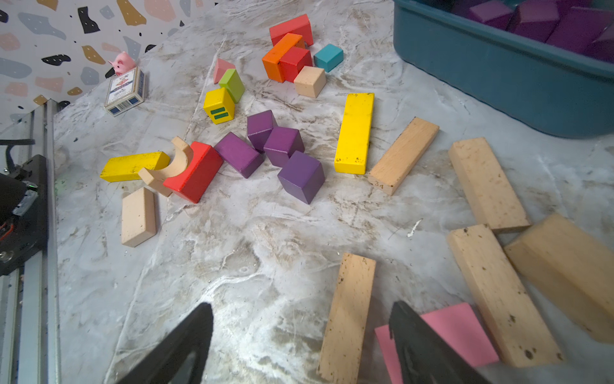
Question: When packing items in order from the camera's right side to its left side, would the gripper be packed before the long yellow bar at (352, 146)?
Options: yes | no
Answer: no

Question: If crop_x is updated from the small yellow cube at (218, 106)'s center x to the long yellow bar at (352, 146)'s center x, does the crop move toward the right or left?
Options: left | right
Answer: right

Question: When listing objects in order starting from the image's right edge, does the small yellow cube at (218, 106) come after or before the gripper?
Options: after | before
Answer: after

